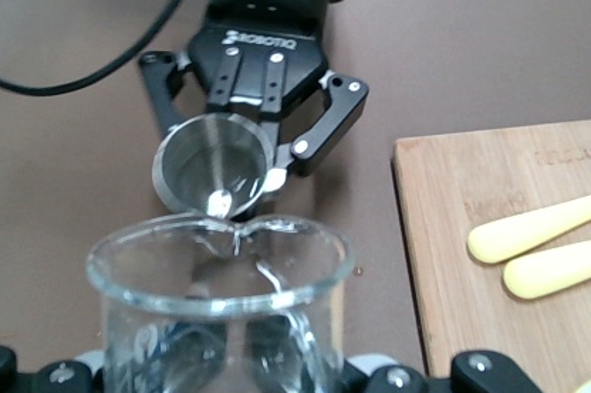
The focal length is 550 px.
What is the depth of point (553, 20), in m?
0.43
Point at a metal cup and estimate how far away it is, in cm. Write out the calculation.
Pixel: (215, 159)
Edge pixels: (155, 157), (268, 170)
Apparent span = √((268 − 155)² + (170 − 157)²) = 114 px
Real span ≈ 5.1 cm
Distance from the camera = focal length × real span / apparent span = 550 × 5.1 / 114 = 24.6 cm
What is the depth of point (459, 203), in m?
0.33
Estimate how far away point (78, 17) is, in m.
0.51
